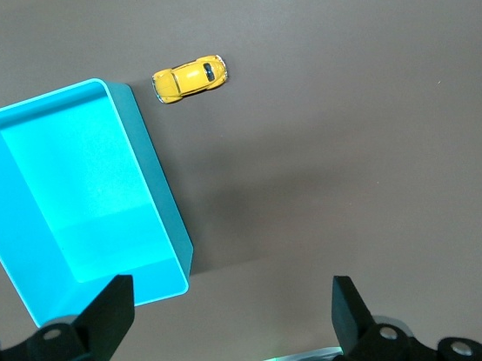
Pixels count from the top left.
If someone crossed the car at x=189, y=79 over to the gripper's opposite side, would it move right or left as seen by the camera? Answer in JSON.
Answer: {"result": "right"}
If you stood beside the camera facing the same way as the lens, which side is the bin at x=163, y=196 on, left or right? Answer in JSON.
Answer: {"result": "left"}
